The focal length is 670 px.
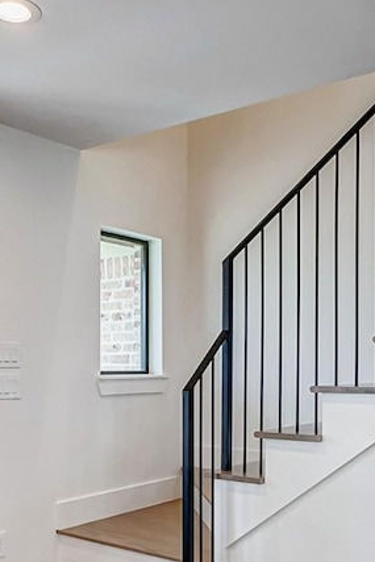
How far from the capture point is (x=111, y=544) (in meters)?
3.33

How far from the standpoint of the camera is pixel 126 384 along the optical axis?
4.15m

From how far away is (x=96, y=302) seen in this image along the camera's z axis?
13.0 ft

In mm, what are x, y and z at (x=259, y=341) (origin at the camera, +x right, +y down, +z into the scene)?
(445, 383, 4144)

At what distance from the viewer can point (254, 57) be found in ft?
8.96

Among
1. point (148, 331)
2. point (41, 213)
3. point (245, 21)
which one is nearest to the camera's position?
point (245, 21)

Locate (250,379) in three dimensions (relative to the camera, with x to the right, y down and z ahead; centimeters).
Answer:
(39, 63, 418)

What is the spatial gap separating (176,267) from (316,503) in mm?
2235

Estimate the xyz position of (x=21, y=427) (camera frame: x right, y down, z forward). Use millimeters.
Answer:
(-869, 770, 3451)

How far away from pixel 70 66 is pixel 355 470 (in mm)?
1989

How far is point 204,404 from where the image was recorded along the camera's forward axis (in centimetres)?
424

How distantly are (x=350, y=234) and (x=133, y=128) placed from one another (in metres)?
1.33

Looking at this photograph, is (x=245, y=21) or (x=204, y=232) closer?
(x=245, y=21)

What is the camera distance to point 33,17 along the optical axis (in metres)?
2.40

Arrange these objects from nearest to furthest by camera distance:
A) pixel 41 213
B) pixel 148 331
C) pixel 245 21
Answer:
pixel 245 21
pixel 41 213
pixel 148 331

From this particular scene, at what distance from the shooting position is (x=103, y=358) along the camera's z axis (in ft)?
14.0

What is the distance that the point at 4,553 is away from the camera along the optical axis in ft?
10.8

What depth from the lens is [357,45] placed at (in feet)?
8.72

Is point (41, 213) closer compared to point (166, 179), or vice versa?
point (41, 213)

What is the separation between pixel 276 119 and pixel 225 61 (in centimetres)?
161

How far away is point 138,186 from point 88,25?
1930 millimetres

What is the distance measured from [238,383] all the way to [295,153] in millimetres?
1460

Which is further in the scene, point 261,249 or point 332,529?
point 261,249
